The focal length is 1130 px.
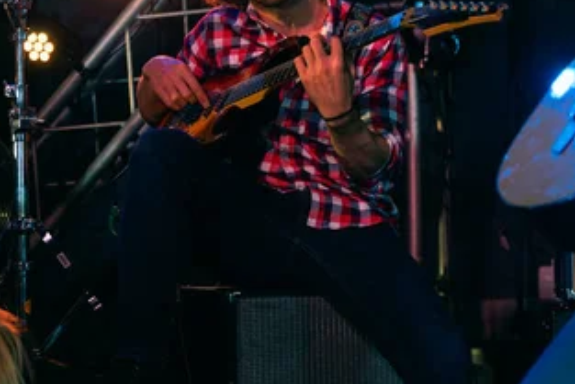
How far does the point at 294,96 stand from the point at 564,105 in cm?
136

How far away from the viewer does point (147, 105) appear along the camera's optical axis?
3.55 m

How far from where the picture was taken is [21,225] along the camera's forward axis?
14.5 feet

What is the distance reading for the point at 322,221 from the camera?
3073 mm

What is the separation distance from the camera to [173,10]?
602cm

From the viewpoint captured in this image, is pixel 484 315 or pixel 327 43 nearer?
pixel 327 43

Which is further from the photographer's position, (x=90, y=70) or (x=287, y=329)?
(x=90, y=70)

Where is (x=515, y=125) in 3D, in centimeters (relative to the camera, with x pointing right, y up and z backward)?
(118, 34, -590)

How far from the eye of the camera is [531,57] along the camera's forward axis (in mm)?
5825

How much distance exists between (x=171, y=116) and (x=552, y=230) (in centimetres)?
183

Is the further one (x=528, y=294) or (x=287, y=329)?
(x=528, y=294)

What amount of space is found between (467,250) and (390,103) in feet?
9.18

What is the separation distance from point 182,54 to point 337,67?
2.76ft

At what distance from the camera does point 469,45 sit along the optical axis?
18.7 ft

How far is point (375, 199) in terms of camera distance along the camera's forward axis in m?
3.12

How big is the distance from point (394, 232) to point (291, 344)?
0.42 m

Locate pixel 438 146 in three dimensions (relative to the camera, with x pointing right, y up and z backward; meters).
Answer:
(0.75, 0.23, -5.65)

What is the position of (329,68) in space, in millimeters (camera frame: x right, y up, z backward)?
(108, 316, -2891)

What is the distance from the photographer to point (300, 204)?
3.12 m

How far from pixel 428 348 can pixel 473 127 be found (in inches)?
126

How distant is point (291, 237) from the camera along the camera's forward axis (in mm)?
3083
